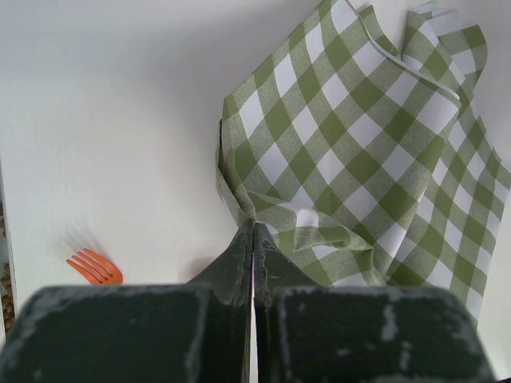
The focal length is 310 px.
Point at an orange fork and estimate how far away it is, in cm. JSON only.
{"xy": [100, 271], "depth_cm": 25.7}
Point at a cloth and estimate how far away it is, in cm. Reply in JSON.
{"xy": [357, 151], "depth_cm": 30.0}
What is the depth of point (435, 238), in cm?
32.4
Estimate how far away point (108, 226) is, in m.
0.26
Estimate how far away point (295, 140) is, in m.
0.29
